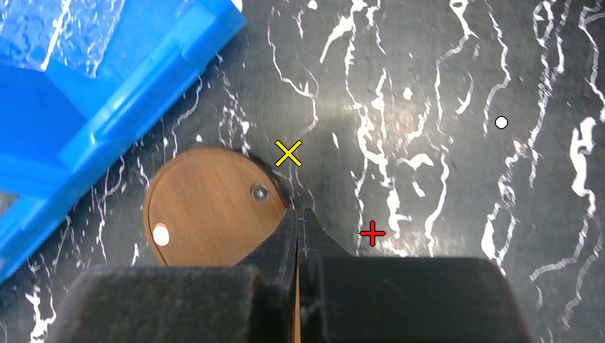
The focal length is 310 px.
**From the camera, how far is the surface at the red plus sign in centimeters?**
23.0

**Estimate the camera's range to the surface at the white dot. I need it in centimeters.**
21.2

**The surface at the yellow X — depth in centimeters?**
22.9

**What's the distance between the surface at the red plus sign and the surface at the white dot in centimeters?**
11.8

